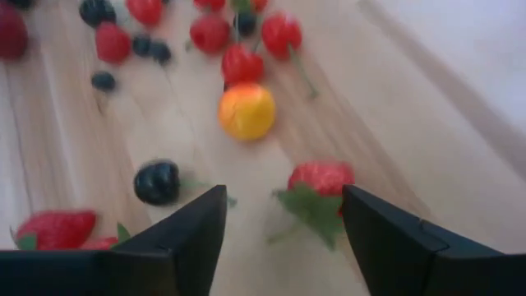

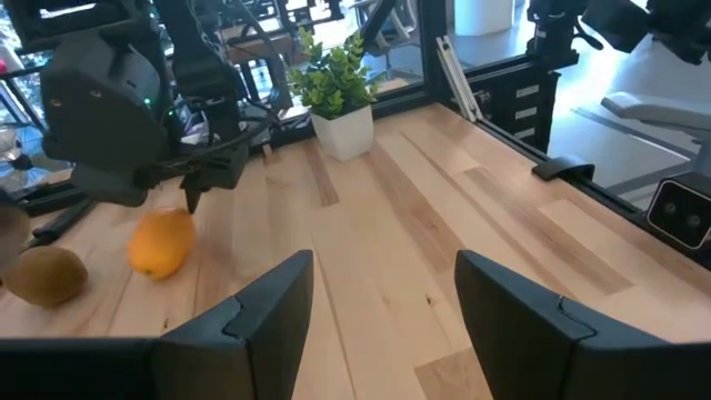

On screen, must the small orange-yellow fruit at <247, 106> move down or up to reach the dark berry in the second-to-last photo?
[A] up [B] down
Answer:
B
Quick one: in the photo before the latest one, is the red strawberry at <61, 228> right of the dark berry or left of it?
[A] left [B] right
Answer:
A
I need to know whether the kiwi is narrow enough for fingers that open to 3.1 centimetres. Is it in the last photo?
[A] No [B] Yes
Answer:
A
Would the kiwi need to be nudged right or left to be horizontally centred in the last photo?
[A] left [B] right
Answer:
B
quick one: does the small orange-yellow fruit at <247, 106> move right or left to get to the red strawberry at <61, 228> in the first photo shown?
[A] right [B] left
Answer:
B
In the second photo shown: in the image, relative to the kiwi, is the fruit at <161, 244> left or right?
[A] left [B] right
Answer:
B
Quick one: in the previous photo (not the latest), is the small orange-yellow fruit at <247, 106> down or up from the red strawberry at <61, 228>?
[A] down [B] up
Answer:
B
